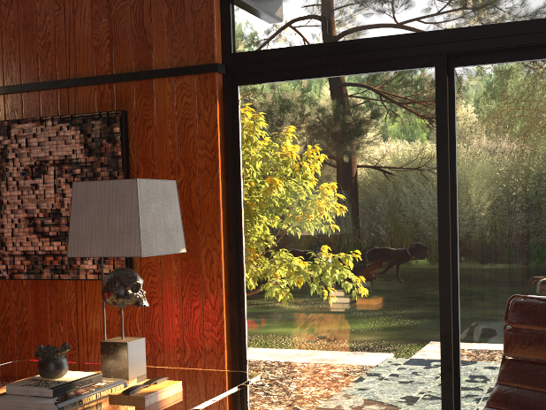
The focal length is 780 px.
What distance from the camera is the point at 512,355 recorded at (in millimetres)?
2966

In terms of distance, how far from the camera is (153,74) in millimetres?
4012

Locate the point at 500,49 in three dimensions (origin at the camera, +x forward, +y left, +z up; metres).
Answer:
(3.44, -0.99, 0.68)

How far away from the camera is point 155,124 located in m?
4.03

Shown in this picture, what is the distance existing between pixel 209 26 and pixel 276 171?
79 centimetres

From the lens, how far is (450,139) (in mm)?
3562

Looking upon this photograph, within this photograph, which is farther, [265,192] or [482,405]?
[265,192]

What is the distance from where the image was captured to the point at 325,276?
3.75m

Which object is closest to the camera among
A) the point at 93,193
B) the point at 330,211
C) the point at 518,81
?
the point at 93,193

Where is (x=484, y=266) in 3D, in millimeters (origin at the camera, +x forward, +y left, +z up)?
(3504, -956, -277)

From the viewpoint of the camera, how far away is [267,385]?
3875mm

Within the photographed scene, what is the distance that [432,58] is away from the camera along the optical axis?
355 cm

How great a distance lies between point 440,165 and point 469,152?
14 centimetres

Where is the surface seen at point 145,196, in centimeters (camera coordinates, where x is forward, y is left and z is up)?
(279, 45, 3)

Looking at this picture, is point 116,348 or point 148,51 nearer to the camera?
point 116,348

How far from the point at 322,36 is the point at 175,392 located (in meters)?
1.92

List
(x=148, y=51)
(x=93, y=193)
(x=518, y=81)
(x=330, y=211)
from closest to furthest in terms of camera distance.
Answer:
(x=93, y=193)
(x=518, y=81)
(x=330, y=211)
(x=148, y=51)

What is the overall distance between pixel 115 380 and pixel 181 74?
1782mm

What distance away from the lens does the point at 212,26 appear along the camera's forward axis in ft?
12.8

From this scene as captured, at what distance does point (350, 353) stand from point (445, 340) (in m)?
0.46

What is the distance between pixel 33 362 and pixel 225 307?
1.00 metres

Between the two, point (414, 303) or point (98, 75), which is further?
point (98, 75)

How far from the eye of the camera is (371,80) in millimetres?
3667
